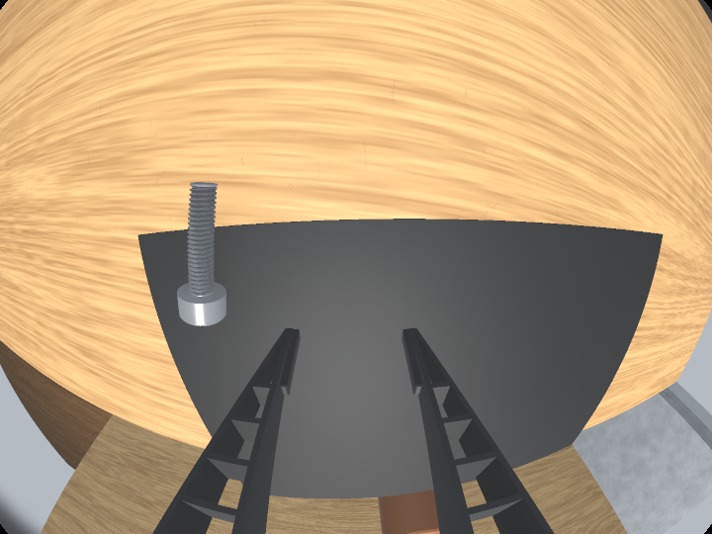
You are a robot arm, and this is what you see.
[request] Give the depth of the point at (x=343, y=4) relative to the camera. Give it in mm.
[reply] 79mm.
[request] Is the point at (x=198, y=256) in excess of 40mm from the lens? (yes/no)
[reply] Yes.
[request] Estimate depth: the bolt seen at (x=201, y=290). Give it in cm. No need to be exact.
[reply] 10cm.
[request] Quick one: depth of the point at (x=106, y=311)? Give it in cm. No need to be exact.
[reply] 12cm.
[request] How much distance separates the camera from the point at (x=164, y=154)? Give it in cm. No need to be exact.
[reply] 10cm.
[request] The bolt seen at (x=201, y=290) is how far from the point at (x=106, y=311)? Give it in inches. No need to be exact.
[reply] 4in.
